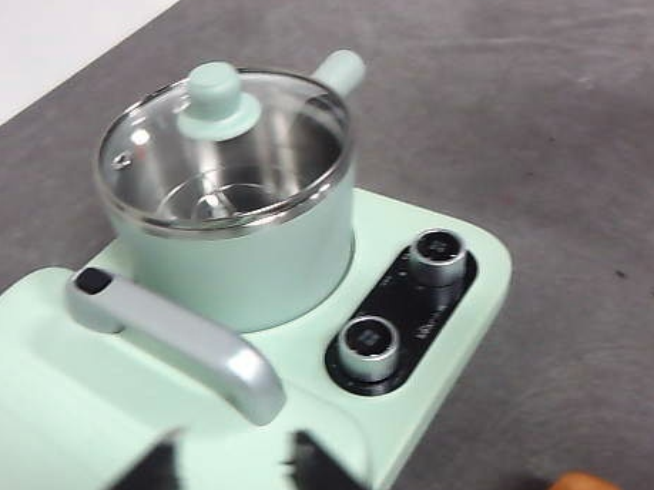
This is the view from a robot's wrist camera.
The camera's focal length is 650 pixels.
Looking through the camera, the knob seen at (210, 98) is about 35.9 cm away.
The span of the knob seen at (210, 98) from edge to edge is 4.1 cm.
